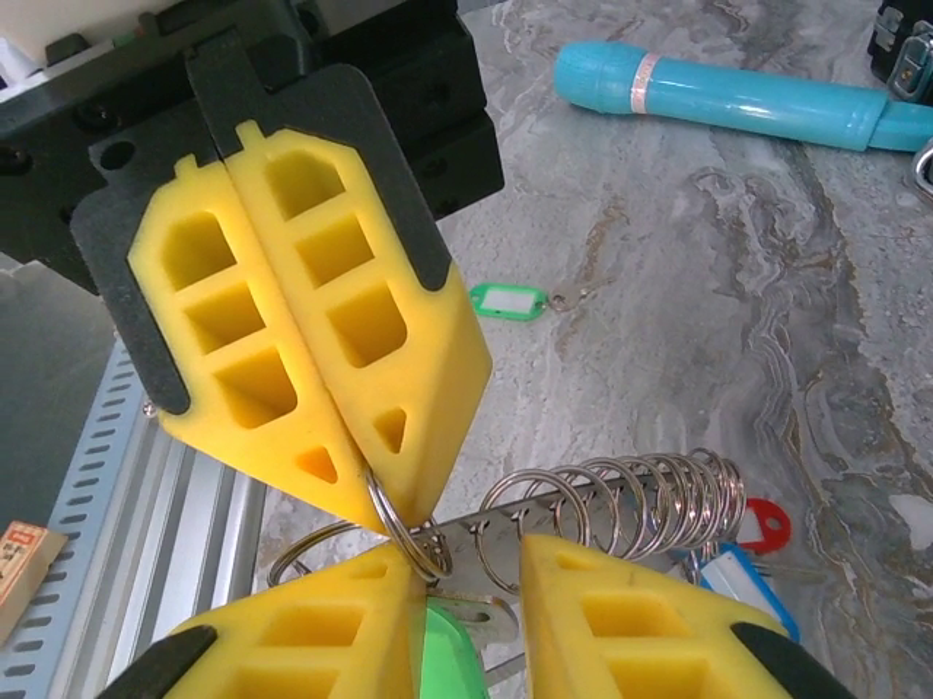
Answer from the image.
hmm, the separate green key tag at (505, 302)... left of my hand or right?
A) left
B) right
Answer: B
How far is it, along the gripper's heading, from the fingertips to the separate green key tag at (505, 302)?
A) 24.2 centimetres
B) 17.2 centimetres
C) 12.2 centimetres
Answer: A
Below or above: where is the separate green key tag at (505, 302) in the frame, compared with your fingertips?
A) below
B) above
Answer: B
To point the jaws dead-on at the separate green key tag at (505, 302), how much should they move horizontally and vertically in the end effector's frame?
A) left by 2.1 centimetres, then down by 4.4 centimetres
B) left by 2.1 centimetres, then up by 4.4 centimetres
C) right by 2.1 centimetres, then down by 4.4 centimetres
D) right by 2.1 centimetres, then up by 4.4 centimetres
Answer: C
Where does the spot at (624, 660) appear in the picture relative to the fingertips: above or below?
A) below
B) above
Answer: A
